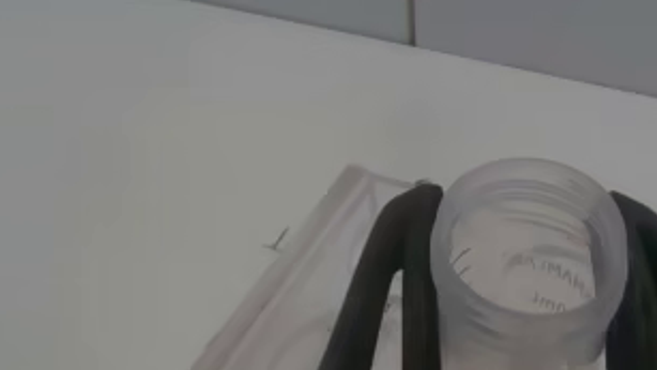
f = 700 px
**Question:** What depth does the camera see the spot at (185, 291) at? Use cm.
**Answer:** Close to 26cm.

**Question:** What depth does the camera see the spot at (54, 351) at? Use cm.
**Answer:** Close to 24cm.

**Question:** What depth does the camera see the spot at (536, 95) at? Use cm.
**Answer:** Close to 33cm.

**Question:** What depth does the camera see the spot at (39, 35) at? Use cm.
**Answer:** Close to 41cm.

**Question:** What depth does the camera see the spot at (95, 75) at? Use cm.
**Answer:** Close to 37cm.

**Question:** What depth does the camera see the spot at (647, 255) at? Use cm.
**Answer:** Close to 10cm.

